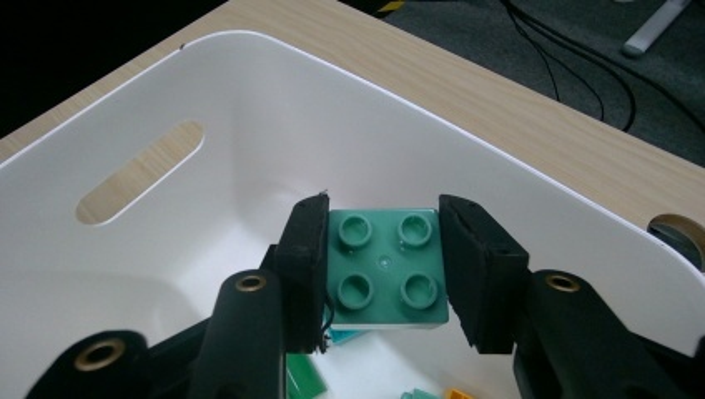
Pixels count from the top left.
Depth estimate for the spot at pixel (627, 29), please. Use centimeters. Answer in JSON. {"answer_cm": 136.6}
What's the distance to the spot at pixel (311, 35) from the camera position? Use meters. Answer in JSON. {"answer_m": 0.423}
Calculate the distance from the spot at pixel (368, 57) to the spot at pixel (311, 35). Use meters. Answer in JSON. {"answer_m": 0.077}
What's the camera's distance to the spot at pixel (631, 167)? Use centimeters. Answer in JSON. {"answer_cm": 31.7}
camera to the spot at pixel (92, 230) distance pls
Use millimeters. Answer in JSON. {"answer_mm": 199}
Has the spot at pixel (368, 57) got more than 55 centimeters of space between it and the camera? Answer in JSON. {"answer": false}
